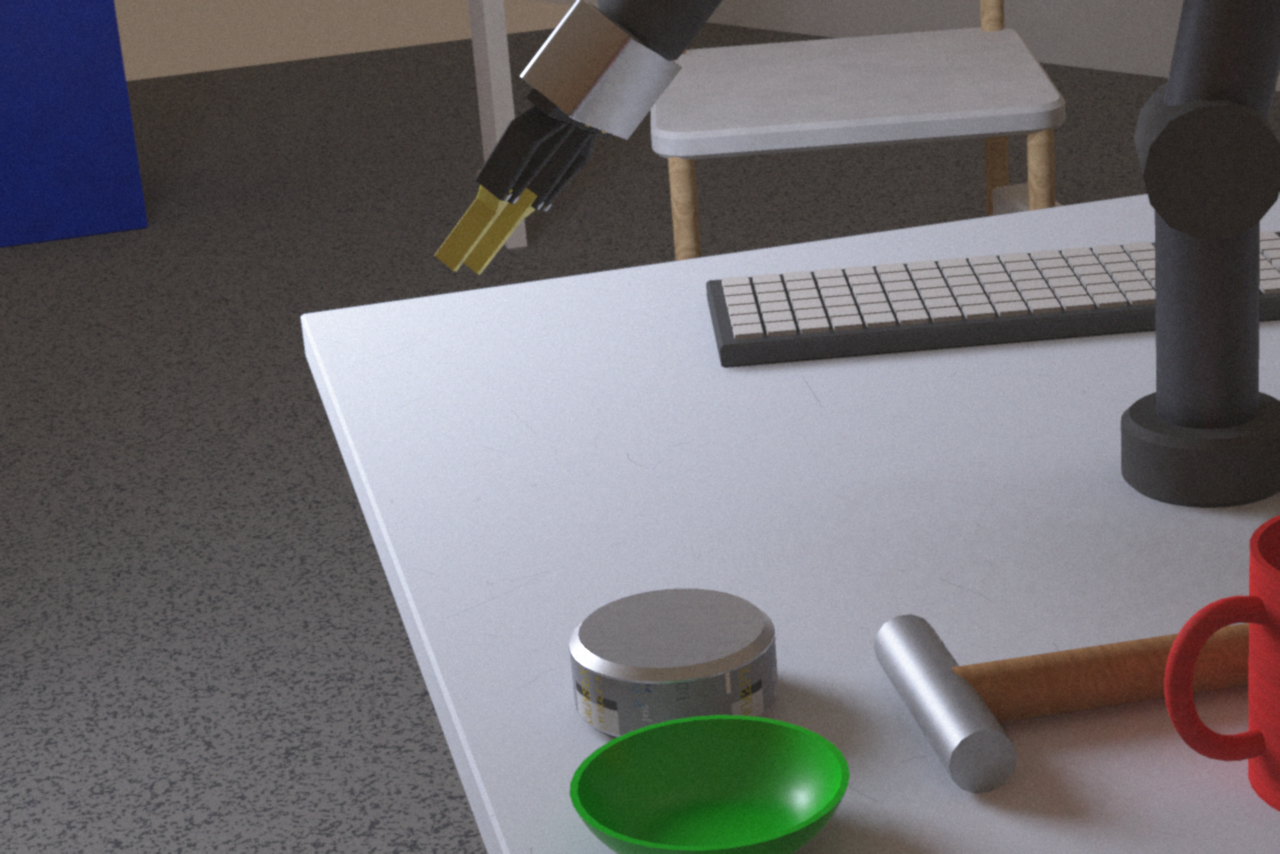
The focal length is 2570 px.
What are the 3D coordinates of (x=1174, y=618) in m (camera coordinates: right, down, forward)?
(0.231, 0.083, 1.110)

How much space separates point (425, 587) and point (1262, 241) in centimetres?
62.1

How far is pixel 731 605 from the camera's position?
1074mm

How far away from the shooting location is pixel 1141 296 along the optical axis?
1.473 metres

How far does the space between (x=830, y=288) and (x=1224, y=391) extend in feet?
1.196

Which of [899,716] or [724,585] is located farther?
[724,585]

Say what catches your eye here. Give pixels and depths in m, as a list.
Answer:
- keyboard (948, 303): 1.489 m
- mug (1261, 670): 0.941 m

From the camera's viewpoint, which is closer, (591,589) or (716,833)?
(716,833)

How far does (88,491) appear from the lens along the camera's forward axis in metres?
3.138

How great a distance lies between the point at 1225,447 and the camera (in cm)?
120.6

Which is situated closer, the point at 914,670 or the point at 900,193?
the point at 914,670

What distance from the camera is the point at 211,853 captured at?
2.269 meters

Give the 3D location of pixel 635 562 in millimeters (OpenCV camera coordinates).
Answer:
(-2, 64, 1213)

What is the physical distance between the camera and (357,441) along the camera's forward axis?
139.8 centimetres

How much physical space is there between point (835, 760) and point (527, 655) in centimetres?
20.9

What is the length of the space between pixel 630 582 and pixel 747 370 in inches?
11.55

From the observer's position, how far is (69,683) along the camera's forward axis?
8.607 feet

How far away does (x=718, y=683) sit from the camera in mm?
1025
